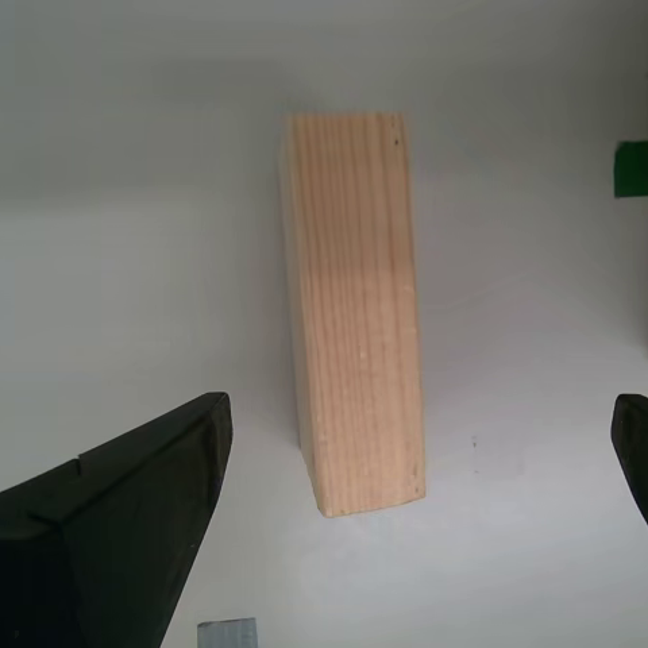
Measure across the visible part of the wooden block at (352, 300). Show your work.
Real size ≈ 12.3 cm
Opposite edges: (341, 115), (365, 510)
Size in pixels = √((365 − 341)² + (510 − 115)²) = 396 px
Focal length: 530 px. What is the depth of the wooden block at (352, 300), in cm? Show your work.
Depth = focal length × real size / size in pixels = 530 × 12.3 / 396 = 16.5 cm
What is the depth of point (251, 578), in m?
0.23
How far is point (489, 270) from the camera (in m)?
0.24
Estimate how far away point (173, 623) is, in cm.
22.4
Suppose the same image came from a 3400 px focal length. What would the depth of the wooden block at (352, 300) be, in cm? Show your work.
Depth = focal length × real size / size in pixels = 3400 × 12.3 / 396 = 105.6 cm
